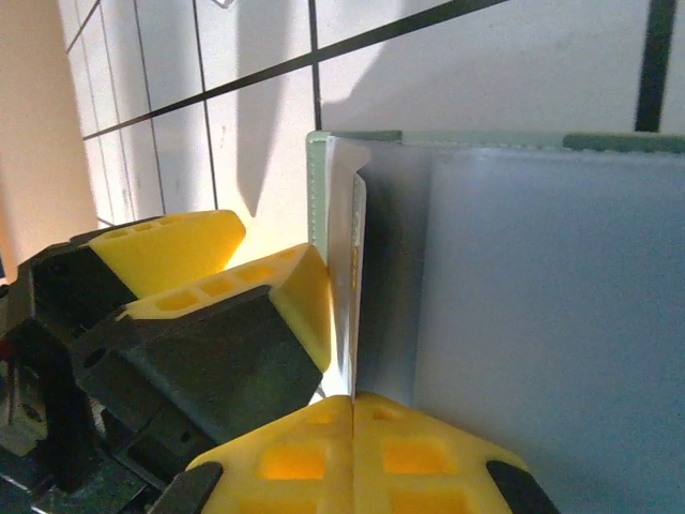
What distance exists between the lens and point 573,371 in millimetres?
85

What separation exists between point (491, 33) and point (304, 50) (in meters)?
0.07

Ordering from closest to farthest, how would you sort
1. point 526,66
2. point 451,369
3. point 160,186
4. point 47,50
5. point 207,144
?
point 526,66 < point 451,369 < point 207,144 < point 160,186 < point 47,50

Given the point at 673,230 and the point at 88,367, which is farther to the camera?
the point at 88,367

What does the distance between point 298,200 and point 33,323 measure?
9.5cm

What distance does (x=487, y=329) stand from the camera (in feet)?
0.33

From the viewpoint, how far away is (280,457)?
7.1cm

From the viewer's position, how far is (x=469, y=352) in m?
0.10

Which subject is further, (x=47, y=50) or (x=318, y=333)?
(x=47, y=50)

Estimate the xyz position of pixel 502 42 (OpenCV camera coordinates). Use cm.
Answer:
(3.5, -4.8, 9.2)

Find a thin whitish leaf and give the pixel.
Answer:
[355, 278]

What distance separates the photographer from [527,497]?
0.05 m

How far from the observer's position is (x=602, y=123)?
8.0 cm

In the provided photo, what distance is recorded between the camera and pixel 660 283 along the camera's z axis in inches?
2.77

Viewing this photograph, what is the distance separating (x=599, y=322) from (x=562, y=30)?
0.188ft

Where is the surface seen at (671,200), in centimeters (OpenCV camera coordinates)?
(5.3, -1.0, 6.8)

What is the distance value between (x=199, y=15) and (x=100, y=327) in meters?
0.17

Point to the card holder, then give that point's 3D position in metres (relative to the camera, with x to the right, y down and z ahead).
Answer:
(546,322), at (0.042, 0.013, 0.087)

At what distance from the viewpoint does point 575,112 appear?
0.08 m
